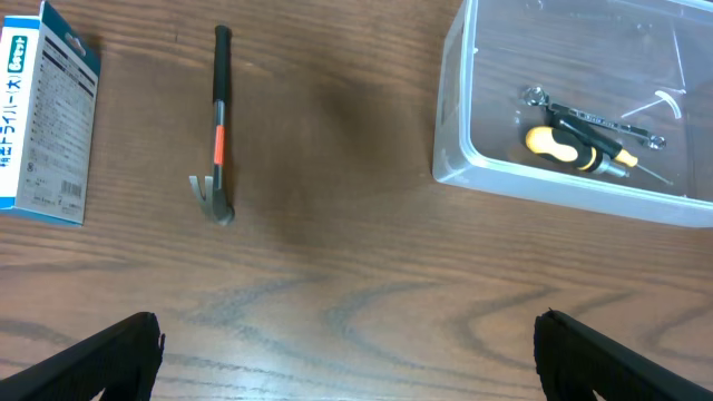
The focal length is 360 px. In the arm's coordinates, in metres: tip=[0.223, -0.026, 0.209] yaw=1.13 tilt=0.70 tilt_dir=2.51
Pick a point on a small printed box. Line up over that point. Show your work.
Small printed box: pixel (50, 67)
Going straight down, the gripper lands at: (315, 298)
Offset right in the image ~ -0.194 m
Offset up in the image ~ 0.158 m
Image right, in the arm's axes = (cos(yaw), sin(yaw)) = (cos(1.13), sin(1.13)) = (0.427, 0.904)
Image up, in the arm's axes = (-sin(yaw), cos(yaw)) = (-0.904, 0.427)
Move = offset right * image right + offset up * image up = -0.194 * (0.427, 0.904) + 0.158 * (-0.904, 0.427) = (-0.226, -0.108) m
New position = tip + move = (0.223, -0.026) + (-0.226, -0.108) = (-0.003, -0.134) m
Distance to move = sqrt((-0.226)**2 + (-0.108)**2) = 0.250 m
Lined up to begin with (within 0.02 m)? 0.250 >= 0.02, so no
